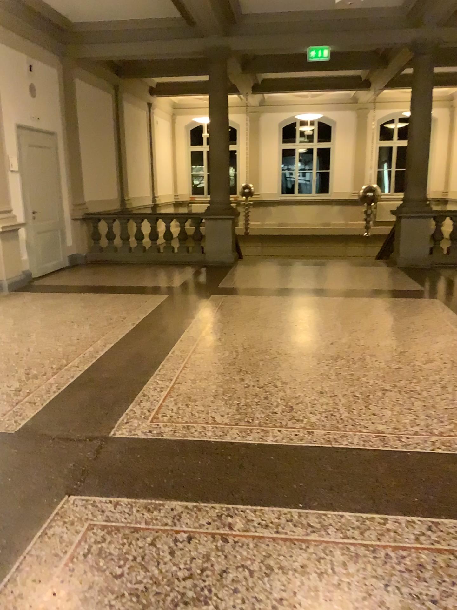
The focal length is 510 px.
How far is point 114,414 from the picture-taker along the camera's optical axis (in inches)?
122

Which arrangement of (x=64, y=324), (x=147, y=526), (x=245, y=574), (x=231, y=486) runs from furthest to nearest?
(x=64, y=324) → (x=231, y=486) → (x=147, y=526) → (x=245, y=574)

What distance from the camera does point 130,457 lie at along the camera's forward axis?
2586 millimetres

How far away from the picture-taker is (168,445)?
2.70 metres

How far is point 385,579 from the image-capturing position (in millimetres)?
1794

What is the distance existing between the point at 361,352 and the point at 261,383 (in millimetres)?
1004

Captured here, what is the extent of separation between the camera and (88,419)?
304cm

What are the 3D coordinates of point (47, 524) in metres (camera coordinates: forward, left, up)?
(2.10, 0.74, -0.93)

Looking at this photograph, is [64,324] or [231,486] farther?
[64,324]

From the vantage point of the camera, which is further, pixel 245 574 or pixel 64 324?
pixel 64 324

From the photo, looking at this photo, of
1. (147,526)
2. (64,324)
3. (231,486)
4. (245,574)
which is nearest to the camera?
(245,574)

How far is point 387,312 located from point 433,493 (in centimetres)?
291

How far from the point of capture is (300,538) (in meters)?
2.00

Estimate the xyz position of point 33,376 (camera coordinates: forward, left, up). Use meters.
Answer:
(3.72, 1.42, -0.57)

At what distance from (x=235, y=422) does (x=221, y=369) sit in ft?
2.77

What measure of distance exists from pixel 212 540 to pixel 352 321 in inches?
123

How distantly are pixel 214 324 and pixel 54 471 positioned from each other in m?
2.52

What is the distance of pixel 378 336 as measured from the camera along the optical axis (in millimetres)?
4414

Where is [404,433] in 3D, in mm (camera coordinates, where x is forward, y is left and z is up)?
(2779, -971, -741)

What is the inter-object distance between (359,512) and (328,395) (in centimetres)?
122

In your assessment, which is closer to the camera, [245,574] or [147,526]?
[245,574]

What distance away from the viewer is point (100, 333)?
4.64 meters

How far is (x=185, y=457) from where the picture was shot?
2576mm
